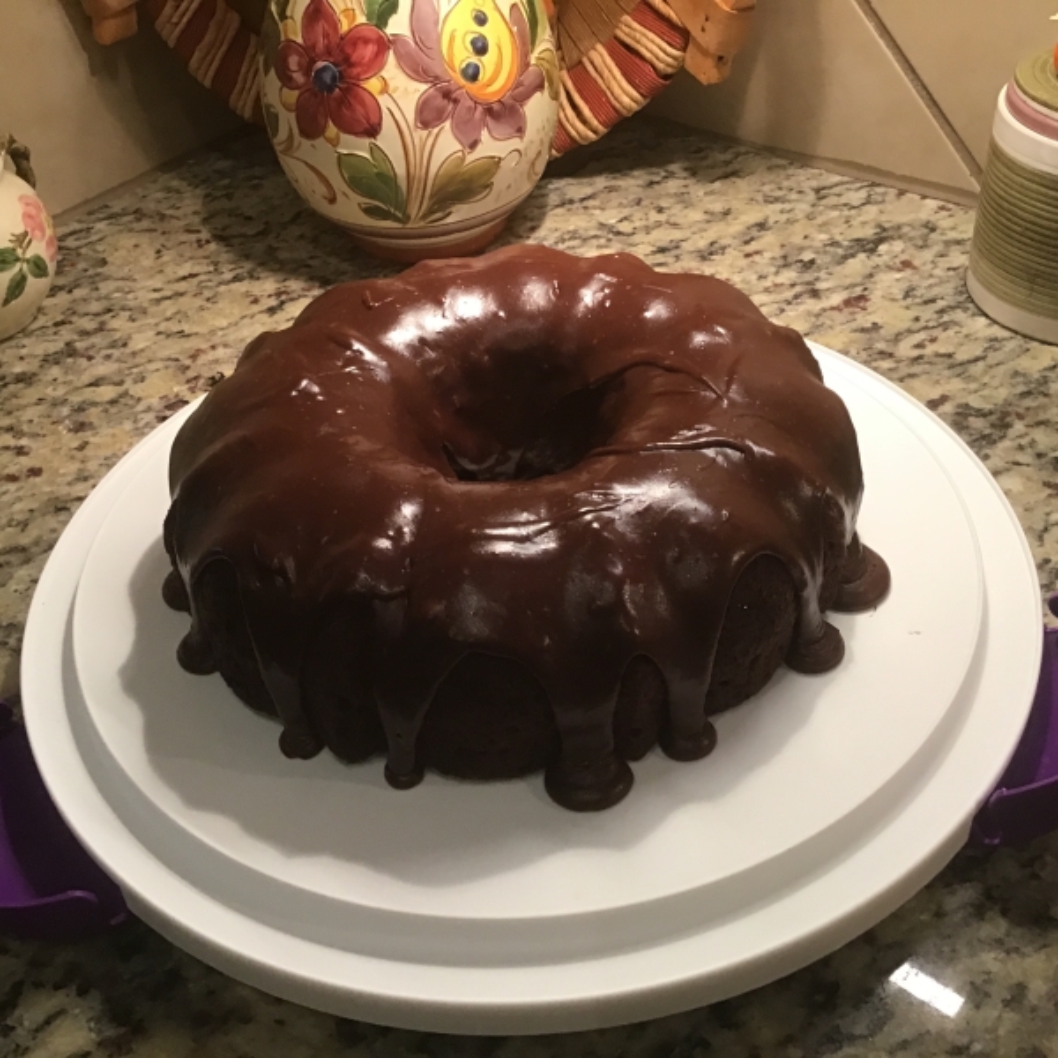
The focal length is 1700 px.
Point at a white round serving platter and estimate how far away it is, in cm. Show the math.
Pixel: (602, 970)
Edge pixels: (108, 864), (1004, 759)
Span in the image = sqrt((1004 - 108)**2 + (864 - 759)**2) = 902 px
True span ~ 29.2 cm
Distance = focal length * true span / span in the image = 1700 * 29.2 / 902 = 55.0 cm
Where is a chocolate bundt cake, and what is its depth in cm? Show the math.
Pixel: (519, 517)
Edge pixels: (170, 549), (857, 491)
Span in the image = sqrt((857 - 170)**2 + (549 - 491)**2) = 689 px
True span ~ 23.5 cm
Distance = focal length * true span / span in the image = 1700 * 23.5 / 689 = 58.0 cm
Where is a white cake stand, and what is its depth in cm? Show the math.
Pixel: (510, 850)
Edge pixels: (80, 829), (1018, 730)
Span in the image = sqrt((1018 - 80)**2 + (829 - 730)**2) = 943 px
True span ~ 31.6 cm
Distance = focal length * true span / span in the image = 1700 * 31.6 / 943 = 57.0 cm
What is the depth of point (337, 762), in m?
0.593
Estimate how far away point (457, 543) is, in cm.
55.3
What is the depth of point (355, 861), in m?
0.560
